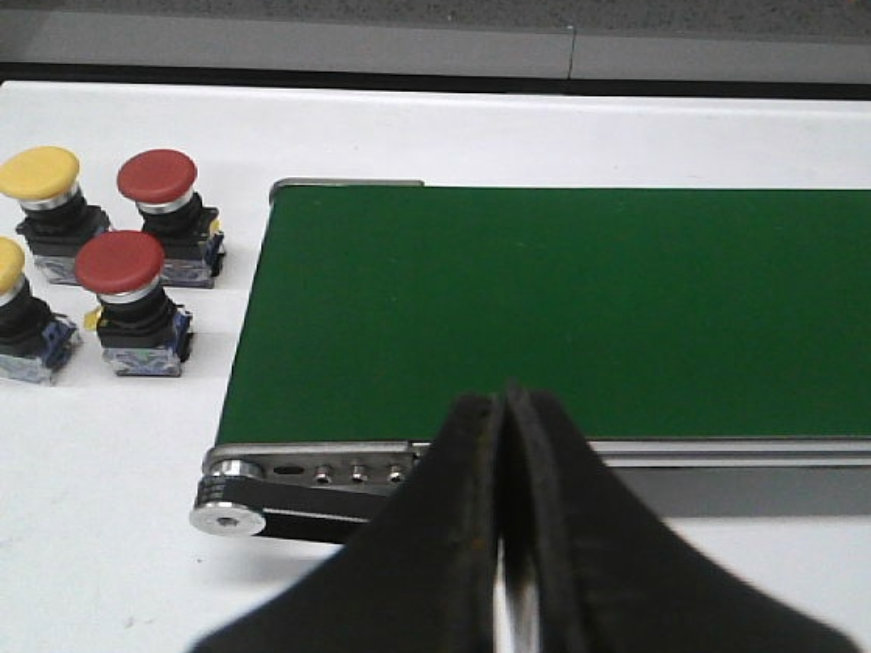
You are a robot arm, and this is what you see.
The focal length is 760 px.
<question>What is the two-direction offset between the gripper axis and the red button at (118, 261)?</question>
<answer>16.9 cm to the left, then 4.8 cm down.</answer>
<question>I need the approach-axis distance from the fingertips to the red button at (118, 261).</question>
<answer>Around 23.4 cm.</answer>
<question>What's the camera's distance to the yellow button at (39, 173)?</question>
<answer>Around 38.7 cm.</answer>
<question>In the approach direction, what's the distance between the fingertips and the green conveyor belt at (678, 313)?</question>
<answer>Around 22.8 cm.</answer>
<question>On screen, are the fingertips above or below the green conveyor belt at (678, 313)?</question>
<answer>Below.</answer>
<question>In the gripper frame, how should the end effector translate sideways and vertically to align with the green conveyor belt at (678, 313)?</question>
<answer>8.7 cm to the right, then 7.2 cm down.</answer>
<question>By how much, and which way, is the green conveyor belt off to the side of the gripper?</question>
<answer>8.7 cm to the right.</answer>
